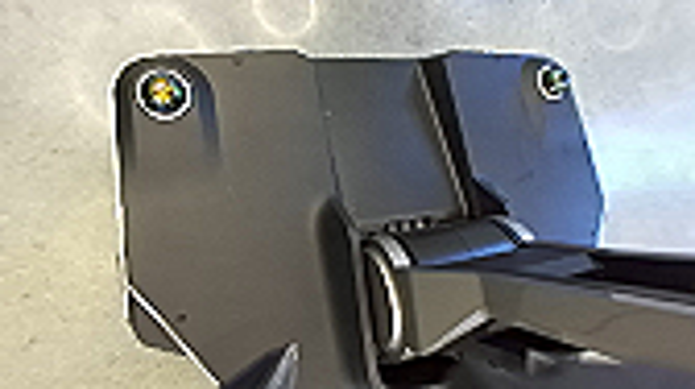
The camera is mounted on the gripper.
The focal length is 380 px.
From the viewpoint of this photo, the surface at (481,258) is 36.0cm away.
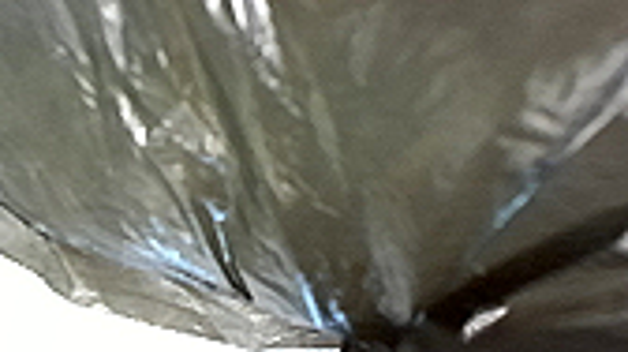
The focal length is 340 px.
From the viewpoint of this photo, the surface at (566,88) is 6.2cm away.
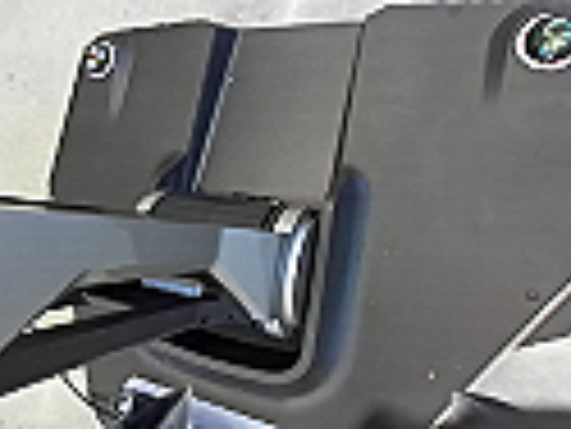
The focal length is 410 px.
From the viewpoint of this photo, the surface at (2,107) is 103.3cm away.
